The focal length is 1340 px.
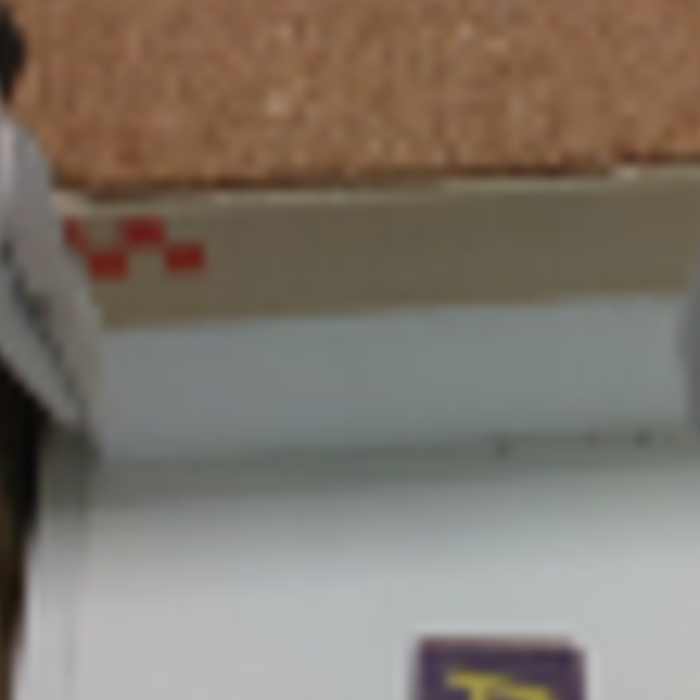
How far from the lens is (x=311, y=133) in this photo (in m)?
0.277

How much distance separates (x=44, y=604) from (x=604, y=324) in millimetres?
151

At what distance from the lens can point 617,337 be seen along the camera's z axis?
328mm

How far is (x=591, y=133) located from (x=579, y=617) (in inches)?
4.72

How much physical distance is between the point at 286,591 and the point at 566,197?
0.122m

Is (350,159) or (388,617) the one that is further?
(388,617)

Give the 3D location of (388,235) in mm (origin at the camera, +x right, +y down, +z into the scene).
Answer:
(8, -24, 281)

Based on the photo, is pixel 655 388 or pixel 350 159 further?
pixel 655 388

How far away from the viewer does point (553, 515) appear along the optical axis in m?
0.342

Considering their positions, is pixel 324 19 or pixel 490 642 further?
pixel 324 19

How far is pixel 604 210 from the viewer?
27.9 cm

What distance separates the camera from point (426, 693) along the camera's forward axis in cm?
27.3

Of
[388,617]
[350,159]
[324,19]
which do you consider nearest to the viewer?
[350,159]

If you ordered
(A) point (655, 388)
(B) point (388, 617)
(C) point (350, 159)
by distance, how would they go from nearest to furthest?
(C) point (350, 159)
(B) point (388, 617)
(A) point (655, 388)

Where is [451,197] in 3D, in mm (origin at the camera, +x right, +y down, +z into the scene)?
(21, -31, 274)

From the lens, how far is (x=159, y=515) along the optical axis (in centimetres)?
34.5

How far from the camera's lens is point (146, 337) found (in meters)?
0.316

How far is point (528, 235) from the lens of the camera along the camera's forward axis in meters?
0.283

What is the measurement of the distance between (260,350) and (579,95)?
97mm

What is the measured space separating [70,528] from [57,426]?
0.105 feet

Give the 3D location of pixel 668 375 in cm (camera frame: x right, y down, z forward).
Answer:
(8.2, 0.7, 34.1)

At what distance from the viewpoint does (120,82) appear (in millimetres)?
287

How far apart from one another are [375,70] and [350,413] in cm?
9.5
